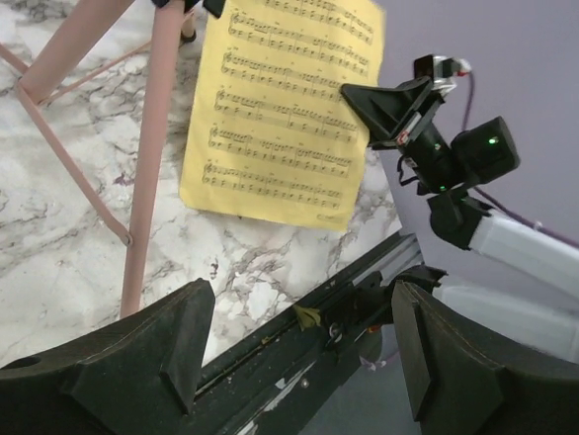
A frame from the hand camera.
Lateral shift needed to align the end effector with the page?
Left by 39 mm
Along the tool's pointing axis, how far past the tip is the pink leg at (91,19)?
161 mm
After a 400 mm push forward along its pointing axis, is the end effector still shy of the page? Reply YES or NO.
NO
What left-right shift would put the TCP in line with the pink leg at (91,19)?
Left by 126 mm
